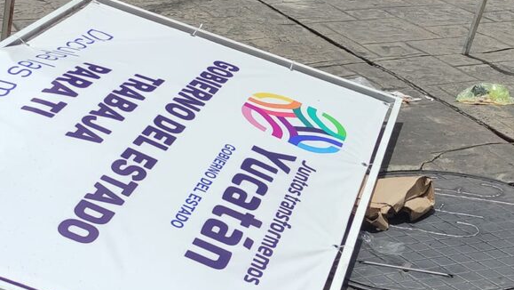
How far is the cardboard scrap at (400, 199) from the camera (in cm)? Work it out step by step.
Edge pixels: (369, 202), (435, 202)
True size ~ 24.6 cm
Apparent size = 435 - 369 = 66 px
Focal length ~ 1000 px
Depth = focal length * true size / apparent size = 1000 * 24.6 / 66 = 372.7 cm
